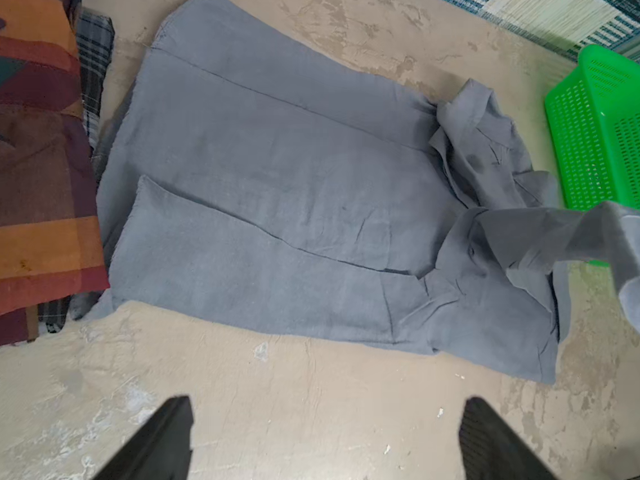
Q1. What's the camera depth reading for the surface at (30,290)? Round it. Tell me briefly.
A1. Roughly 10 in.

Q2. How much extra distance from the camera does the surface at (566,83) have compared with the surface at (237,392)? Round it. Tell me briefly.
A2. Looks like 10 in.

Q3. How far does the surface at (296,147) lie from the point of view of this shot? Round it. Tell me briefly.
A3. 17 in or so.

